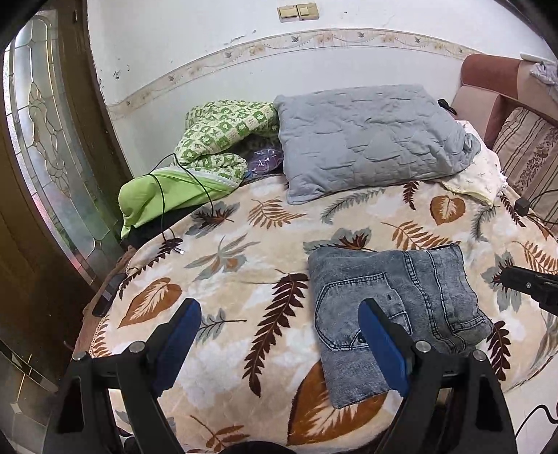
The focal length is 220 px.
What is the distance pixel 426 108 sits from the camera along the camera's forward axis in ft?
1.775

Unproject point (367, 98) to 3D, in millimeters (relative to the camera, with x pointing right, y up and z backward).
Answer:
(288, 423, -604)

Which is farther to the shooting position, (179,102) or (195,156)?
(179,102)

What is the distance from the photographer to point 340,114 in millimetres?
613

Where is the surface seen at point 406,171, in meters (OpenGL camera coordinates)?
(0.359, 0.162, -0.546)

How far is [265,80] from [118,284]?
951 mm

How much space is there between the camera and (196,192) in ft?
1.994

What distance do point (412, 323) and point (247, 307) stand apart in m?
0.255

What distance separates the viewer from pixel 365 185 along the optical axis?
2.000 feet

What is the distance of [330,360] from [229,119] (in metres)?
0.709

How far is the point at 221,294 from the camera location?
38.0cm

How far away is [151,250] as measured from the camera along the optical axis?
0.522 meters

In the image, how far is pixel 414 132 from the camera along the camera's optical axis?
525 mm

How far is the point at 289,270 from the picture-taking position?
16.08 inches

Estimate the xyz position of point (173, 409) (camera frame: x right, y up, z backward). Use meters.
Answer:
(-0.154, -0.262, -0.216)

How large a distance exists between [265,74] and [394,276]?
3.090 ft

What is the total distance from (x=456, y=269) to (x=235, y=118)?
0.719 metres

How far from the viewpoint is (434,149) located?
1.626 feet

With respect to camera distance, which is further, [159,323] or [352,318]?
[159,323]

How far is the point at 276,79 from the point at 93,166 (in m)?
0.930

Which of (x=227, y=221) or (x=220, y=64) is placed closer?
(x=227, y=221)

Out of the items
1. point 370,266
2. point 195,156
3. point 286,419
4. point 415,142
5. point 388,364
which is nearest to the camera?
point 388,364

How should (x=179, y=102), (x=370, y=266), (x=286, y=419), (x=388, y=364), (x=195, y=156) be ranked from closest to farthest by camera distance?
(x=388, y=364) → (x=286, y=419) → (x=370, y=266) → (x=195, y=156) → (x=179, y=102)
